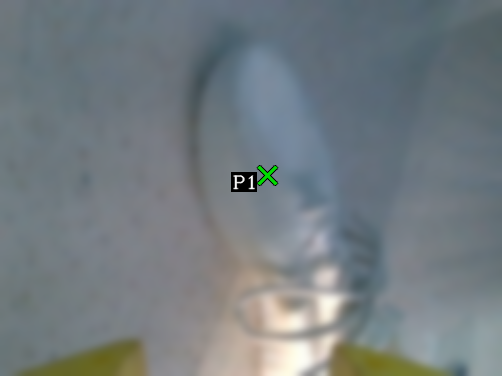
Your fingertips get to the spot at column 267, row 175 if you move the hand 0.01 meters right, 0.01 meters up and 0.11 meters forward.
